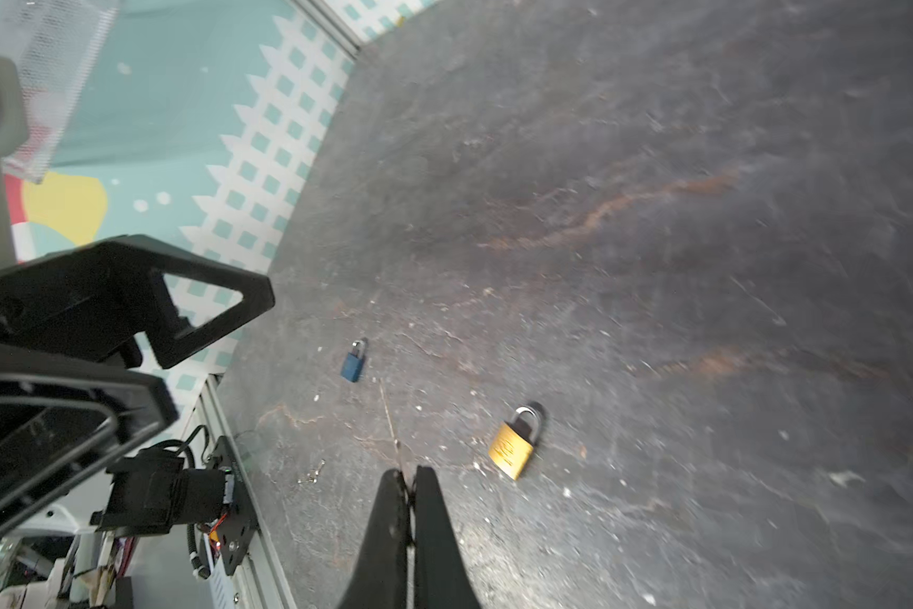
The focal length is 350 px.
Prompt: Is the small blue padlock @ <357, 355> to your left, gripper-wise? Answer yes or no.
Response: Yes.

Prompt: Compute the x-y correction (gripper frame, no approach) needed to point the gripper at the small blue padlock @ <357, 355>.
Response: Go 5.5 cm left and 15.0 cm down.

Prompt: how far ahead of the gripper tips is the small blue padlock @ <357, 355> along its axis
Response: Still 26.4 cm.

